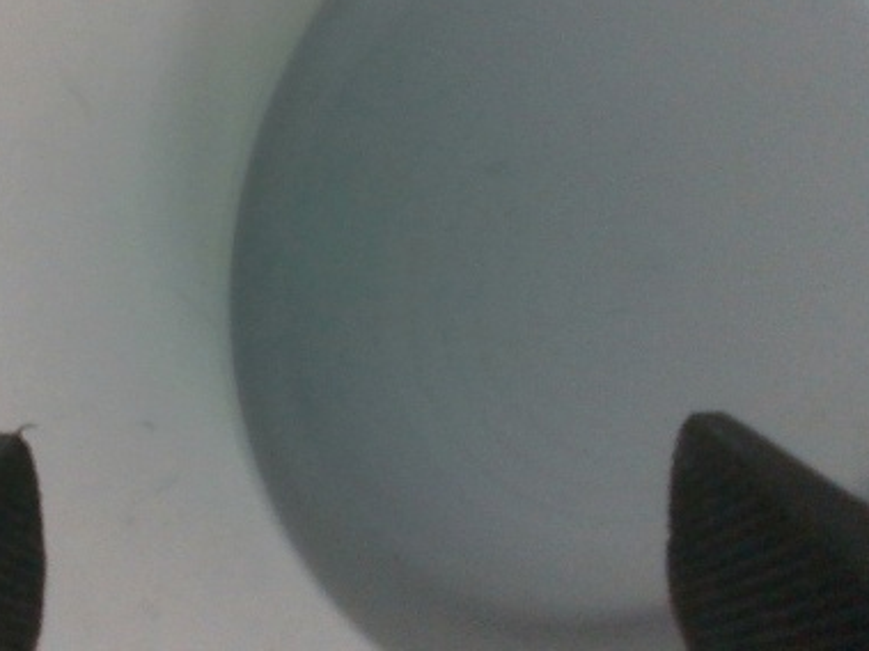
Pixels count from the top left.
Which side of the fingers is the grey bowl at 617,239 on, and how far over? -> Right: 2.4 inches.
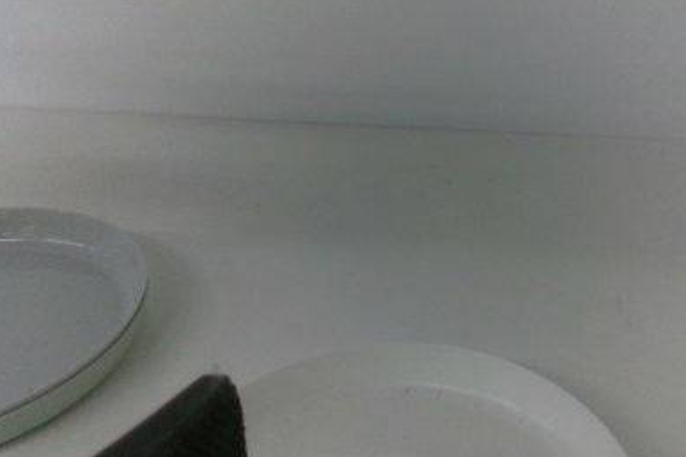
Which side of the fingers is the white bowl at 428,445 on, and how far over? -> Left: 0.5 inches.
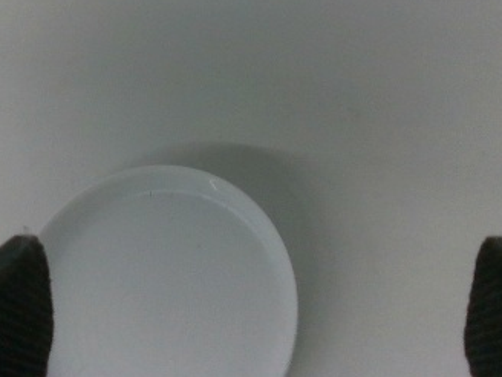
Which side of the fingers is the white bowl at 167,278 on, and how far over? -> Left: 1.5 inches.
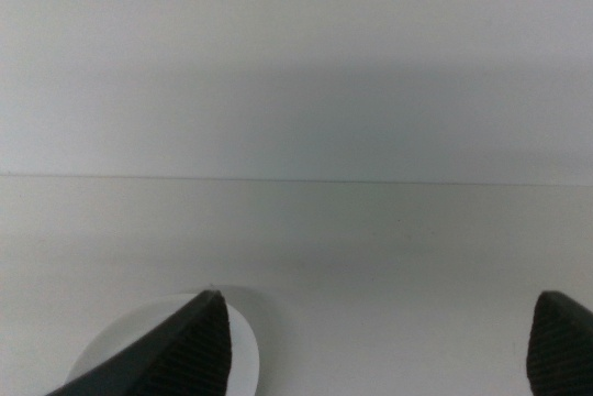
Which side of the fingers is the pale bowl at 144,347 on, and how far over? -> Left: 1.7 inches.
